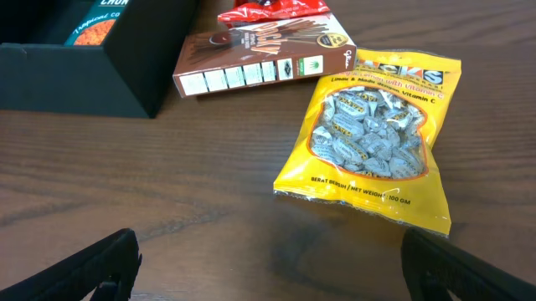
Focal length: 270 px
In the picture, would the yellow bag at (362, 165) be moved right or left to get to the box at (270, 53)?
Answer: left
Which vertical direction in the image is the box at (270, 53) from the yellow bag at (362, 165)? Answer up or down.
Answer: up
